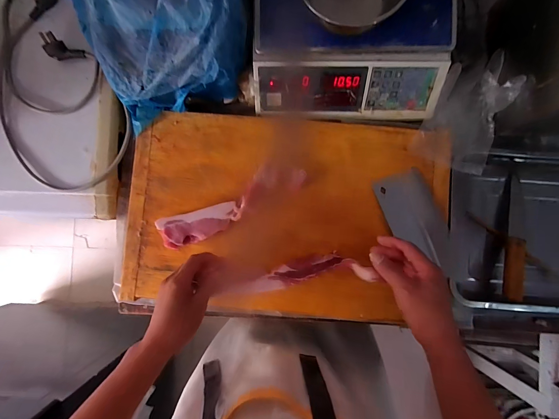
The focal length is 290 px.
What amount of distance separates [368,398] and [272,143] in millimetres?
493

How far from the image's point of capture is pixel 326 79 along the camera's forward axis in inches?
20.05

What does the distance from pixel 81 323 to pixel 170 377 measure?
0.642 m

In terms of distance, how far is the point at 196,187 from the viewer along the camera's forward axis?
21.45 inches

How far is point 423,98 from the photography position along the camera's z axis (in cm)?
52.4

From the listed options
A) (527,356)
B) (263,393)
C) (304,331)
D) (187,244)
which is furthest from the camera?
(527,356)

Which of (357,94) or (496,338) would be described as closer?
(357,94)

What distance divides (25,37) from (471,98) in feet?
2.847

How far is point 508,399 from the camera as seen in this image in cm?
122.9

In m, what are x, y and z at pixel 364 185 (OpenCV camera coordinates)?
(0.155, -0.043, 0.527)

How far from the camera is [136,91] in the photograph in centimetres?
51.6

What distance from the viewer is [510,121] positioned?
1.655ft

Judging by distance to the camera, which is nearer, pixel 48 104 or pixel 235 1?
pixel 235 1

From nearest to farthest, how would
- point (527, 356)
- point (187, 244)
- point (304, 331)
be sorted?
point (187, 244) → point (304, 331) → point (527, 356)

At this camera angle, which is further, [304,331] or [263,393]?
[304,331]

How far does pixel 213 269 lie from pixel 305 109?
332mm

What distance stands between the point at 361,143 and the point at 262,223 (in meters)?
0.234

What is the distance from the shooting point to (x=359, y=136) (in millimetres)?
534

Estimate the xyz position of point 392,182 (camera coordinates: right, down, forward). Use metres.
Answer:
(0.207, -0.049, 0.532)

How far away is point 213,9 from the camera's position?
43.9 cm

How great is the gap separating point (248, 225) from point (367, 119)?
0.992 ft

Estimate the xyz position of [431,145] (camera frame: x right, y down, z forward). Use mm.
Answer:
(279, -118, 531)

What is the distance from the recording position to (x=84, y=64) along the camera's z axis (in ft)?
1.860
